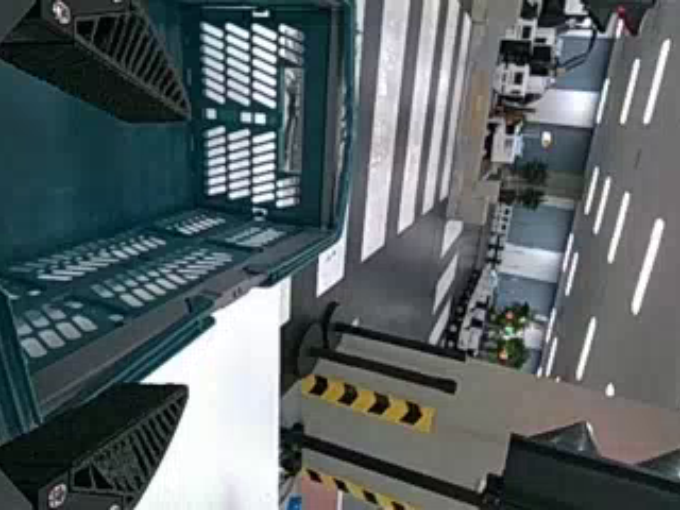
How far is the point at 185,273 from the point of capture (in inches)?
12.21

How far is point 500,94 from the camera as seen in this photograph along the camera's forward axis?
8.78 m

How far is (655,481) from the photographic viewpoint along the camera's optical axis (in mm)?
1498

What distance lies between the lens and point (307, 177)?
1.346 ft

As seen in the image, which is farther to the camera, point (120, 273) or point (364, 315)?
point (364, 315)

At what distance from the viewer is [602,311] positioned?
7633 millimetres

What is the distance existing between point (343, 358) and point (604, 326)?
6.39 meters

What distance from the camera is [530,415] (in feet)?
8.46

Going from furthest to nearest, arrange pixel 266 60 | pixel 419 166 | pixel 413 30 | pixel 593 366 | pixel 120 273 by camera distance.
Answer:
pixel 593 366 > pixel 419 166 > pixel 413 30 > pixel 266 60 > pixel 120 273

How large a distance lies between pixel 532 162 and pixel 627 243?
6992mm

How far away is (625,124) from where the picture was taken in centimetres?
871.9

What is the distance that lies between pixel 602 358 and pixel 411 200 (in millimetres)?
4715

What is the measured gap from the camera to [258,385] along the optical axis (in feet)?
2.19

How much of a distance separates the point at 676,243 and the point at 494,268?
9053 millimetres

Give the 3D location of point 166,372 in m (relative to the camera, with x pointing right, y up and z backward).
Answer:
(-0.180, -0.123, -0.488)

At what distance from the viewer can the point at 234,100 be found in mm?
425

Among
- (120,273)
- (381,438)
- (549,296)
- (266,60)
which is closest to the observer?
(120,273)

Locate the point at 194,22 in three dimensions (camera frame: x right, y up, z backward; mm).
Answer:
(-128, 207, -411)

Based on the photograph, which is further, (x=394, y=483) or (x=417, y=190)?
(x=417, y=190)

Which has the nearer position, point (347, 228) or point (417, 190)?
point (347, 228)

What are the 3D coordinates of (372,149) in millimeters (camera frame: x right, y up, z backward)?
(231, 729, -3181)

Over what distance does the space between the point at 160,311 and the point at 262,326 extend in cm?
39.3

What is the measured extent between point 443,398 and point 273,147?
2547 millimetres
